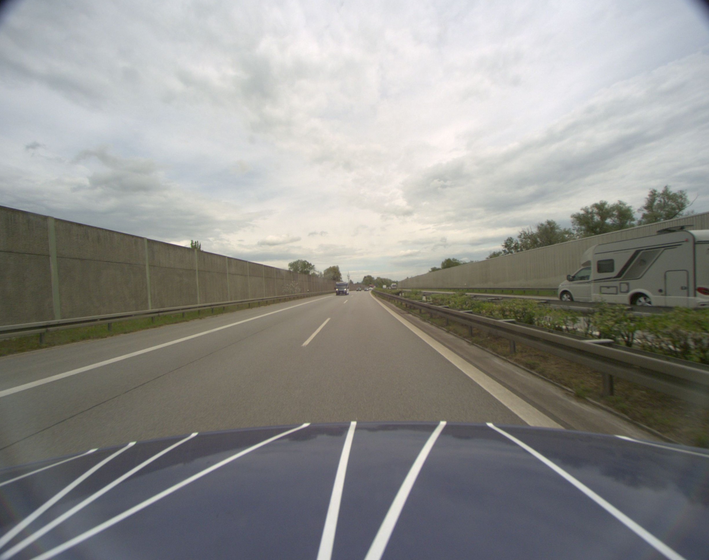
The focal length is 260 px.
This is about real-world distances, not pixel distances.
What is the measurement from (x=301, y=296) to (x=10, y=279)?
1329 inches

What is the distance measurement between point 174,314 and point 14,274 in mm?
4962

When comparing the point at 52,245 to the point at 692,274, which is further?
the point at 52,245

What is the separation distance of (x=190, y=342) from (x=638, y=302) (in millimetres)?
15575

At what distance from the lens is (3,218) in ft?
26.7

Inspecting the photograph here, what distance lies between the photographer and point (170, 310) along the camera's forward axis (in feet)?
48.2

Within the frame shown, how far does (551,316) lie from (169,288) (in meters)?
17.1

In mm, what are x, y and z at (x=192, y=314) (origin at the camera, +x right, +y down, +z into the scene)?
(-10021, 2117, 16263)

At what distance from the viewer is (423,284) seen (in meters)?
77.9

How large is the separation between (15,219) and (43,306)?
2861 mm

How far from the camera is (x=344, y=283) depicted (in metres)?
52.0

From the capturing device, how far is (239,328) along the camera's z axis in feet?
36.0

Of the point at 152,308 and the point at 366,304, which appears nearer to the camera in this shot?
the point at 152,308

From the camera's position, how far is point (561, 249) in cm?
2295

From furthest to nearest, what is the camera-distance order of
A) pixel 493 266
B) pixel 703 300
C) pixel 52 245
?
pixel 493 266 → pixel 52 245 → pixel 703 300

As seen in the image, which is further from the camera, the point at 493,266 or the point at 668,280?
the point at 493,266

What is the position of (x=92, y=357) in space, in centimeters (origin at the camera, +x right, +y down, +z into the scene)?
(-677, 200, 673)

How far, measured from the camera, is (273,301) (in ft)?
94.9

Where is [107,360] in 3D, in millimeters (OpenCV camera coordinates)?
(-6023, 1975, 6372)

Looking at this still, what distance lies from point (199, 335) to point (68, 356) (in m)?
3.24

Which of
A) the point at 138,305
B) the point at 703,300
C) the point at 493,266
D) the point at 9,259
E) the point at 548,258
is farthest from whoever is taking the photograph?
the point at 493,266

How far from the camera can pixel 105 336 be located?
9121 millimetres

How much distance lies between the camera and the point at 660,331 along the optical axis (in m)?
3.46
